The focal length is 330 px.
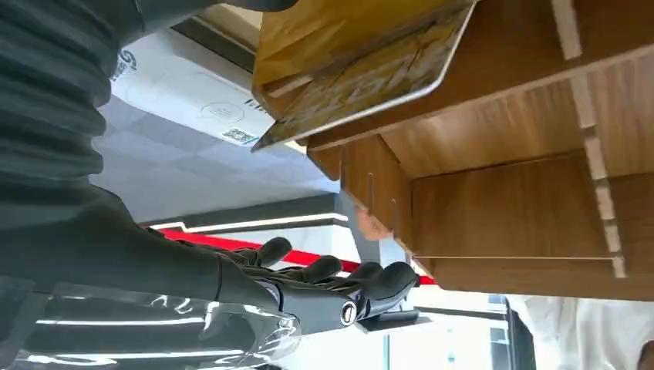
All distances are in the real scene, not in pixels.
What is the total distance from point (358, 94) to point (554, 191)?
139mm

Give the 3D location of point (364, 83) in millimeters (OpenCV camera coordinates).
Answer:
(9, -25, 81)

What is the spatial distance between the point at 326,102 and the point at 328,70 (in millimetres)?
32

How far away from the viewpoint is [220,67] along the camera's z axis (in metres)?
0.187

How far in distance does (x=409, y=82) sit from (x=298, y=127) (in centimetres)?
3.0

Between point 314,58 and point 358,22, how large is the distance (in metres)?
0.020

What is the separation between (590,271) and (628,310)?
471mm

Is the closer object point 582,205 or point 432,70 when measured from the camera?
point 432,70

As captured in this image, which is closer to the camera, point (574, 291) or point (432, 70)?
point (432, 70)

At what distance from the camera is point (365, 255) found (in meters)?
1.262

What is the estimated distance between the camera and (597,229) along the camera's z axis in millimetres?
149

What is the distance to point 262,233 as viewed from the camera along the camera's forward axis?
3225 millimetres

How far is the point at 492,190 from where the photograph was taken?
184 mm

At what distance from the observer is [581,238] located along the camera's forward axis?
15.2 centimetres

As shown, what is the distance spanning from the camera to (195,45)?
176 mm

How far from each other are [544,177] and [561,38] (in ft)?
0.347

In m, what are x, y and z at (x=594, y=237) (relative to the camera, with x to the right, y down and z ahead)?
(0.121, 0.022, 0.149)

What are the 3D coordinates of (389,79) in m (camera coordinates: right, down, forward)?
(0.014, -0.024, 0.073)

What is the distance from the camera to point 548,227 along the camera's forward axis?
16.2cm

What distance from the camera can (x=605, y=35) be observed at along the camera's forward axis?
0.083m
